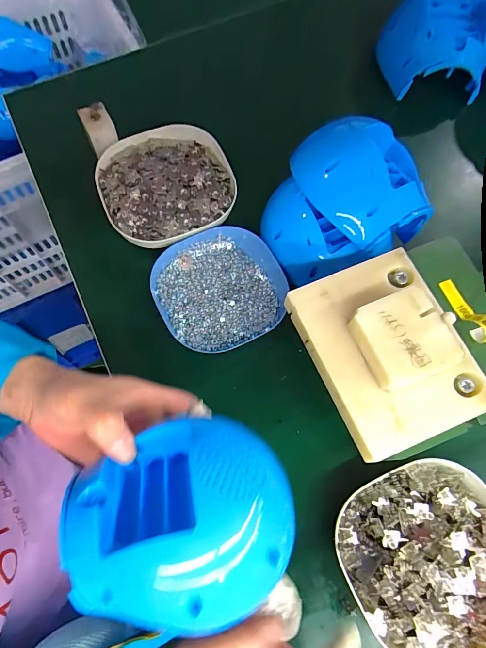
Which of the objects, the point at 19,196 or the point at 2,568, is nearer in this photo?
the point at 2,568

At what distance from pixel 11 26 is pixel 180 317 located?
0.573 m

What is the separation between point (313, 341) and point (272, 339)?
0.063 meters

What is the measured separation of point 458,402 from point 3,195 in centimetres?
65.7

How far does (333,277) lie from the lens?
313 millimetres

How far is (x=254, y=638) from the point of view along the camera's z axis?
0.199 metres

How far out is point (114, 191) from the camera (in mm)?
397

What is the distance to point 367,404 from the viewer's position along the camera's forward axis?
0.270 m

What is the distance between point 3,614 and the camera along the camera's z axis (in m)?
0.223

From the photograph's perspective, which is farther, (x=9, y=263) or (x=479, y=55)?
(x=9, y=263)

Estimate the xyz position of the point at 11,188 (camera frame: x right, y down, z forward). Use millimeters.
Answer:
(-354, -200, 555)

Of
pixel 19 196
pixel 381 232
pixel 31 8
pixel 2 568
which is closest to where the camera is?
pixel 2 568

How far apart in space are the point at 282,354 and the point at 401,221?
15.5cm

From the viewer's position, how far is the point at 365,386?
0.275m

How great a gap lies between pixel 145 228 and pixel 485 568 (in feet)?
1.386

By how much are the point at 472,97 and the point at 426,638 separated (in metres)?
0.580

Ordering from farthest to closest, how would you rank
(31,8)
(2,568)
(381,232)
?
(31,8) → (381,232) → (2,568)

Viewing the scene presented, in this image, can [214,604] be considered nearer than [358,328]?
Yes

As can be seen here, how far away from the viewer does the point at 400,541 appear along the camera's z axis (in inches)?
10.54

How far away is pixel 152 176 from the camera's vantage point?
40.0 centimetres

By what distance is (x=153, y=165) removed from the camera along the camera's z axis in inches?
16.02

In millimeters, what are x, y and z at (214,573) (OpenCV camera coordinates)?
(-17, 146, 190)

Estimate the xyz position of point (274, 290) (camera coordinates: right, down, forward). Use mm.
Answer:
(31, -30, 384)
